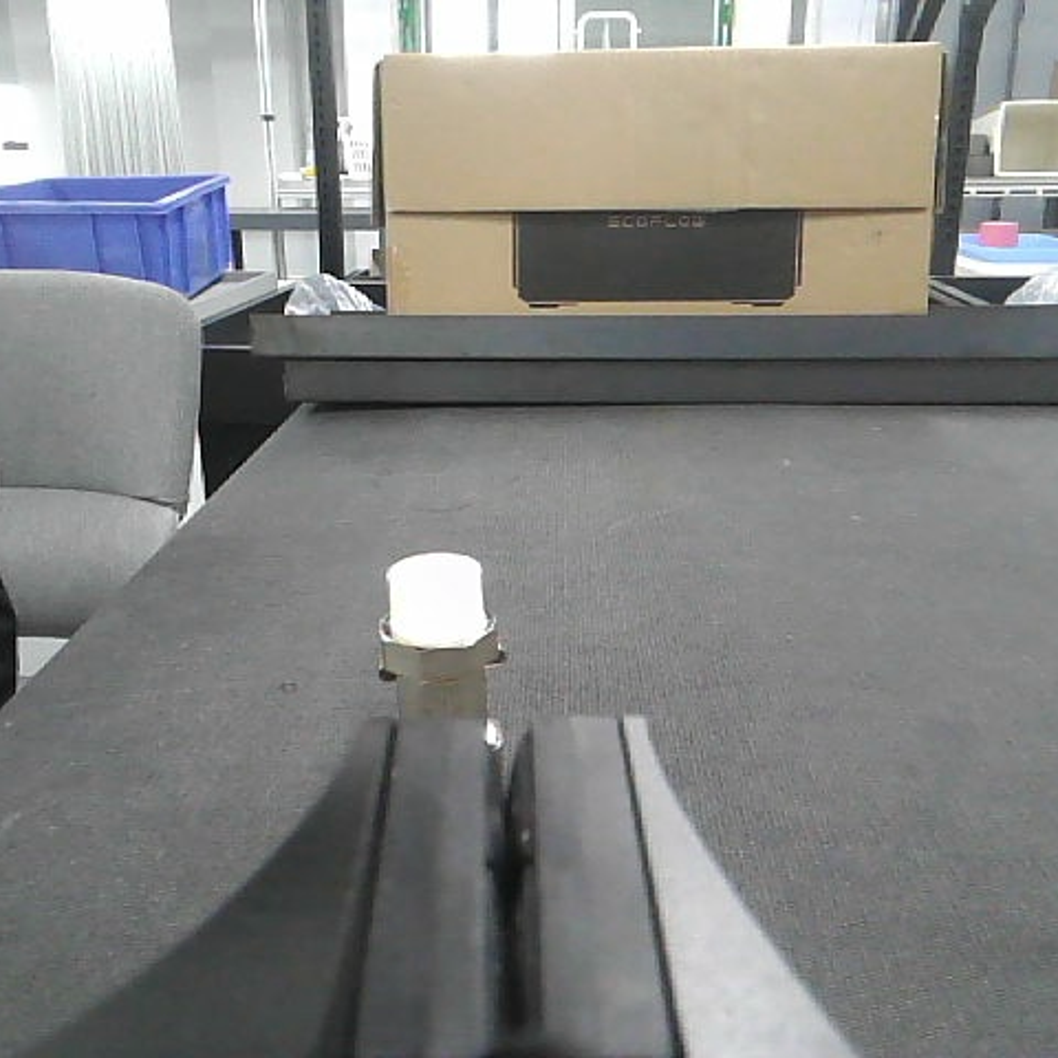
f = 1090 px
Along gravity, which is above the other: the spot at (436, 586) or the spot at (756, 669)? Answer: spot at (436, 586)
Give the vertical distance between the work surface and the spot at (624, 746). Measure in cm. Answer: 18.4
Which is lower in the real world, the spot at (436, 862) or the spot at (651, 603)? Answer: spot at (651, 603)
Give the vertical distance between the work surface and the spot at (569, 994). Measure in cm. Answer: 18.4
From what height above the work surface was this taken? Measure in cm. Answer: 23.9
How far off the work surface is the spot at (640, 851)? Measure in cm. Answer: 18.4
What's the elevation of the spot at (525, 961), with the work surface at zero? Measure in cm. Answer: 18.4
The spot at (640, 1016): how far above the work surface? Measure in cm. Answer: 18.4
